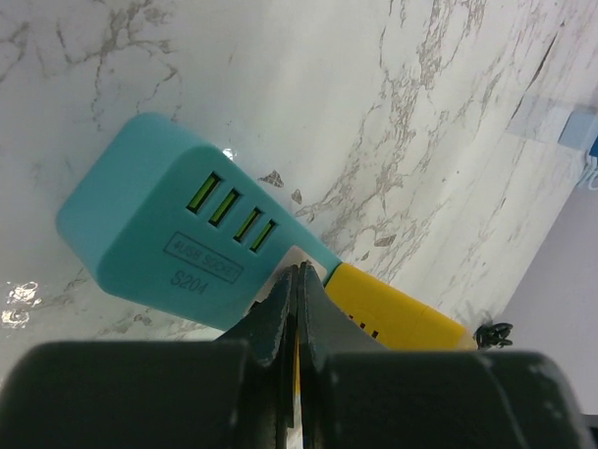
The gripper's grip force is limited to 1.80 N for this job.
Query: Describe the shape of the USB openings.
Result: Narrow rectangles
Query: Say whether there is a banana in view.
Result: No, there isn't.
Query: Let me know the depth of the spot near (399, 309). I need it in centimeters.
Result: The depth is 15.9 cm.
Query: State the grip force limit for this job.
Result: 1.80 N
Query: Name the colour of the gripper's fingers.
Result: The gripper's fingers are black.
